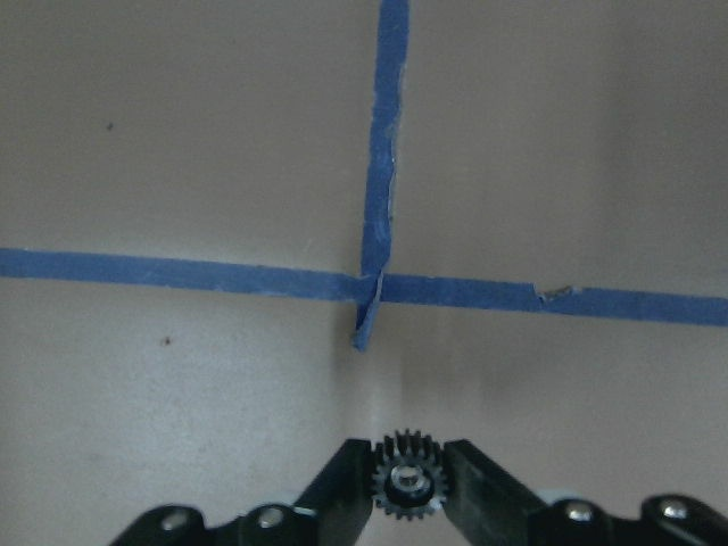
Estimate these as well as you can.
Q: How far apart are the fingertips and the bearing gear at pixel (411, 480) (inches)? No need to be exact.
A: 1 inch
